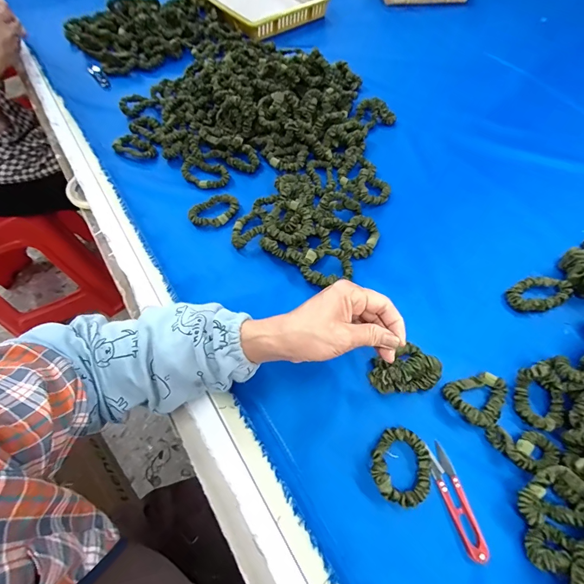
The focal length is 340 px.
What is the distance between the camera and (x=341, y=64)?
743mm

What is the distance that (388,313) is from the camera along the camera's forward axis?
1.021 feet

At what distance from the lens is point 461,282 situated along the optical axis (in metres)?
0.510

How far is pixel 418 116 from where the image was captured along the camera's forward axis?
2.344 feet

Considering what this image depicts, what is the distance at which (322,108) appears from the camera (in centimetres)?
62.6

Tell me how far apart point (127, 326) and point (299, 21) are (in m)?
0.965

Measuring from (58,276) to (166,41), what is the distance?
3.519 ft

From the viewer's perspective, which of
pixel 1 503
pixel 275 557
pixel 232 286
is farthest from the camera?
pixel 232 286

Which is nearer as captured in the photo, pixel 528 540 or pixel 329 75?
pixel 528 540

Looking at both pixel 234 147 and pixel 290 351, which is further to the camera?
pixel 234 147

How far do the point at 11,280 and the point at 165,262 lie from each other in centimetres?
148.0

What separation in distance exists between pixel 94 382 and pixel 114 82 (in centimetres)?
77.3

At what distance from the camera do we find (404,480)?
1.151ft

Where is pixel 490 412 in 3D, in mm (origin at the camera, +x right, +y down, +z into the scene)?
(217, 132, 367)

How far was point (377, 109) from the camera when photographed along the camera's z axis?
659mm

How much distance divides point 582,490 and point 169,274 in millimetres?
519

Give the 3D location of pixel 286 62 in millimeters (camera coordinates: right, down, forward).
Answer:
(-11, -455, 664)

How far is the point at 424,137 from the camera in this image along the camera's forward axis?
0.682 m

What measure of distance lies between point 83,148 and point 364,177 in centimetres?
51.8

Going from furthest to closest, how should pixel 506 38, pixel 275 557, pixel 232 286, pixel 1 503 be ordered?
pixel 506 38 > pixel 232 286 > pixel 275 557 > pixel 1 503

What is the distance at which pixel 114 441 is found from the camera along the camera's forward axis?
1090mm

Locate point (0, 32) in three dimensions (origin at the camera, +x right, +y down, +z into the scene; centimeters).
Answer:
(-65.0, -57.8, 74.8)

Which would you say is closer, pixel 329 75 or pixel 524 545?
pixel 524 545
